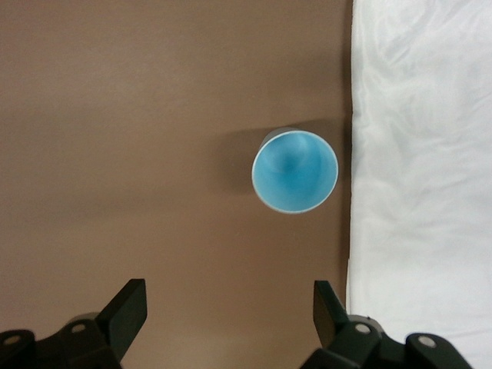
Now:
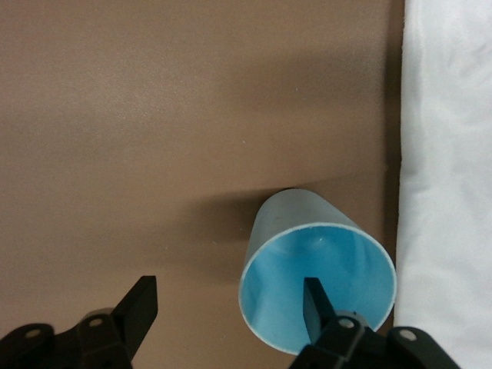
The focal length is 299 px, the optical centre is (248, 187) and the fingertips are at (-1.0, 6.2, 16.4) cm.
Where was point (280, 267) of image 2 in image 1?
[276, 181]
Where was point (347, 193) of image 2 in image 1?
[319, 130]
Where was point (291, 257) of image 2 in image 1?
[283, 174]
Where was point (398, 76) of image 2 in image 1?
[349, 54]
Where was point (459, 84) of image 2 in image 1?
[385, 60]
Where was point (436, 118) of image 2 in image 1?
[371, 81]
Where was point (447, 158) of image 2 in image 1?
[379, 106]
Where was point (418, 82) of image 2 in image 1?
[360, 58]
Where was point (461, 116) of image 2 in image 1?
[387, 80]
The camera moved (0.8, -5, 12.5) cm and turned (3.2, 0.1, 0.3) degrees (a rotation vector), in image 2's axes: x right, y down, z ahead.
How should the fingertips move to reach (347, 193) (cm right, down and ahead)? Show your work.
Same point in image 1: (319, 130)
Lens distortion: small
With the camera's turn undone = (319, 130) rotated by (-3.2, -0.1, -0.3) degrees = (318, 147)
Disparity in y = 147 - 193 = -46 px
Pixels from centre = 147 - 187 = -40 px
Depth = (focal length · move down - pixels from centre · move ahead) / disparity = (299 · (-5) - (-40) · 12.5) / (-46) = (-1495 - (-500)) / (-46) = -995 / (-46) = 21.6 cm
Right of the camera = (x - centre x) · depth / focal length = (347 - 248) · 21.6 / 299 = 7.2 cm
Down from the camera = (y - centre y) · depth / focal length = (193 - 187) · 21.6 / 299 = 0.4 cm
From the fingertips = (right, down, depth) - fingertips = (7.2, 0.4, 21.6) - (-1.0, 6.2, 16.4) = (8.2, -5.8, 5.2) cm
Between the fingers? no
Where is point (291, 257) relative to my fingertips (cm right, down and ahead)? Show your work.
Same point in image 1: (283, 174)
Lens distortion: small
With the camera's turn undone = (283, 174) rotated by (-3.2, -0.1, -0.3) degrees = (282, 191)
Disparity in y = 191 - 257 = -66 px
Pixels from centre = 191 - 187 = 4 px
Depth = (focal length · move down - pixels from centre · move ahead) / disparity = (299 · (-5) - 4 · 12.5) / (-66) = (-1495 - 50) / (-66) = -1545 / (-66) = 23.4 cm
Right of the camera = (x - centre x) · depth / focal length = (291 - 248) · 23.4 / 299 = 3.4 cm
Down from the camera = (y - centre y) · depth / focal length = (257 - 187) · 23.4 / 299 = 5.5 cm
From the fingertips = (right, down, depth) - fingertips = (3.4, 5.5, 23.4) - (-1.0, 6.2, 16.4) = (4.4, -0.7, 7.0) cm
Between the fingers? no
